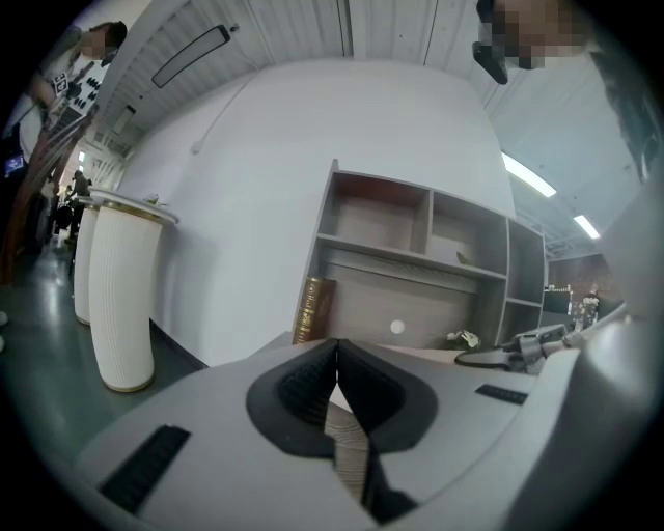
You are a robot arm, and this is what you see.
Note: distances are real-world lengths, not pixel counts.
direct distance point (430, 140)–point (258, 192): 0.846 m
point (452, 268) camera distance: 0.395 m
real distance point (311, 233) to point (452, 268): 0.484 m
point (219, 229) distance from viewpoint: 0.636 m
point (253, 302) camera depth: 0.577 m
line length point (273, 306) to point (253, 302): 0.090 m
